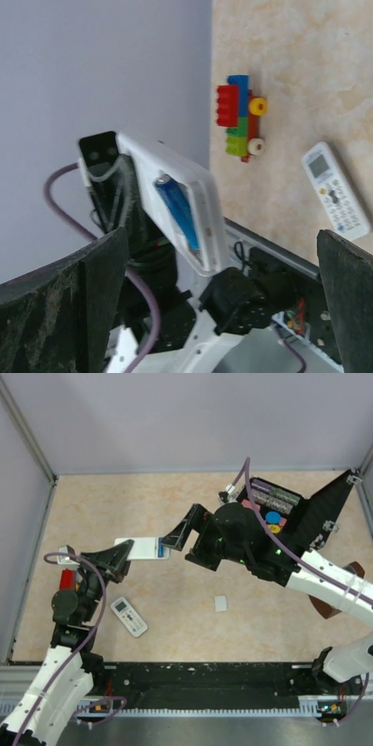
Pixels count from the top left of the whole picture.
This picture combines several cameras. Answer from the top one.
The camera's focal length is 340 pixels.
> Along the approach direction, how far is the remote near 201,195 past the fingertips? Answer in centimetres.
1.1 centimetres.
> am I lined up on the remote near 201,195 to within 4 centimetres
Yep.
